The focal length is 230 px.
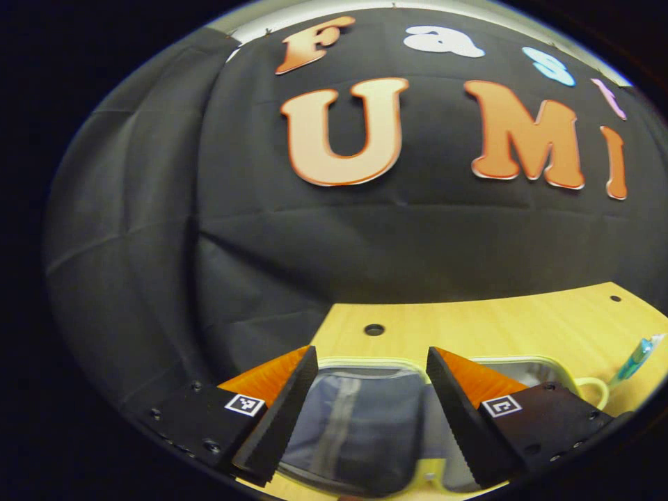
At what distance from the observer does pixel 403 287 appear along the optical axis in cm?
60.7

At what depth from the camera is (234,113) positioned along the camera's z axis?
1.678 ft

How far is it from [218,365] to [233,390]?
0.759m

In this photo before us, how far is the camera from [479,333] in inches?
16.68

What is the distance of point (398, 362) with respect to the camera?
1.066 feet

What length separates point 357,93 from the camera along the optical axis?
411 millimetres

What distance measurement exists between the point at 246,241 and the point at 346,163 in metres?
0.402

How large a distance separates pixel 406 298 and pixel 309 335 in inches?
14.62

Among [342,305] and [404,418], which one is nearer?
[404,418]

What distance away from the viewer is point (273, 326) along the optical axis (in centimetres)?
72.0

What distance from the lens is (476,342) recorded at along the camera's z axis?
40.0 cm

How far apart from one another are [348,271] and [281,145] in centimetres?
44.1

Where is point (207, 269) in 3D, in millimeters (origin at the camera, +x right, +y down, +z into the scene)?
(-424, 67, 655)

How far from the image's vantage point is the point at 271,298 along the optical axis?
71.8 cm

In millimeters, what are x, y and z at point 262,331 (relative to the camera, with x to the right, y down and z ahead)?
(-261, 316, 711)

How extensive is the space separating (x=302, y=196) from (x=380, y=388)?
524mm

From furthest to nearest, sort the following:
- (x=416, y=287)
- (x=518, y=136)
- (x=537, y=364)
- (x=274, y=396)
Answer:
(x=416, y=287) > (x=518, y=136) > (x=537, y=364) > (x=274, y=396)

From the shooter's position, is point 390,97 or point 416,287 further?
point 416,287

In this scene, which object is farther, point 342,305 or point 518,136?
point 342,305

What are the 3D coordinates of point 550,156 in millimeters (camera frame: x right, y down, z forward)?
(538, -293, 316)

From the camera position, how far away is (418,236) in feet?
1.735

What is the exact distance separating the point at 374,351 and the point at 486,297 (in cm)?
39.4

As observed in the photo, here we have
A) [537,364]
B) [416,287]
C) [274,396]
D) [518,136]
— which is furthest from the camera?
[416,287]
